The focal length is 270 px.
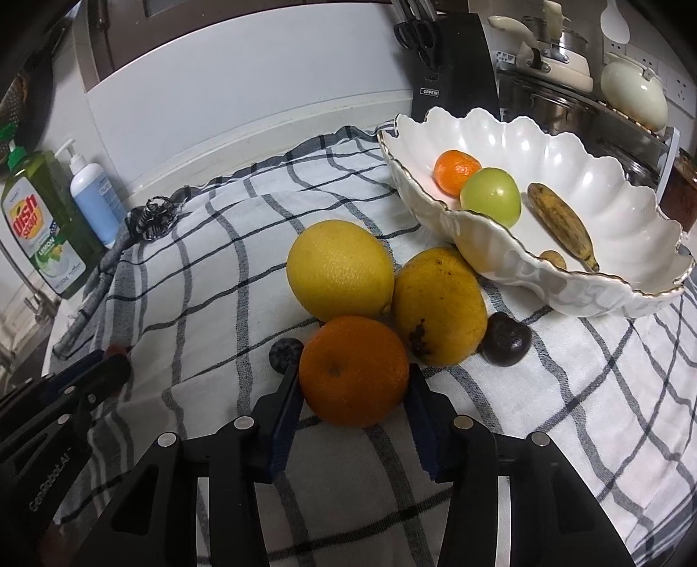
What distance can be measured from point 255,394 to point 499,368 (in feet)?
0.437

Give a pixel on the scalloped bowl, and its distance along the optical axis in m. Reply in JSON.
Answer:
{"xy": [568, 288], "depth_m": 0.091}

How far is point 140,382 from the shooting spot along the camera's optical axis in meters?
0.142

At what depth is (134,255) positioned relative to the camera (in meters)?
0.247

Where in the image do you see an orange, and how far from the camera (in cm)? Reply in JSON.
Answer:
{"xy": [354, 371], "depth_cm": 9.6}

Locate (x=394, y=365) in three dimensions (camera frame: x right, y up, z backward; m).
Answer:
(0.017, -0.031, -0.099)

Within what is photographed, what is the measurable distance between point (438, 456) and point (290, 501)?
0.082 meters

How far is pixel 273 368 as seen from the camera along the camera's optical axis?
0.138 metres

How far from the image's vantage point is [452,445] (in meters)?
0.063

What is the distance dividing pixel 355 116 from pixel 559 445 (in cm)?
49.0

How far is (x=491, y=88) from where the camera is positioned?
0.335m

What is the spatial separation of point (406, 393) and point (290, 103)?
434 mm

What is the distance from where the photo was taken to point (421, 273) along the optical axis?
135 mm

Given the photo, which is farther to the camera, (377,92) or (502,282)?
(377,92)

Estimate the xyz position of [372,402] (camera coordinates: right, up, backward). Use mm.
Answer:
(9, -44, -94)

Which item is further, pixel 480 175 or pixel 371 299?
pixel 480 175

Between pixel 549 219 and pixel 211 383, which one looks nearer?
pixel 211 383

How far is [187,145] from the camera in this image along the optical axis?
324 millimetres

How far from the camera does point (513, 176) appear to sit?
0.801 ft
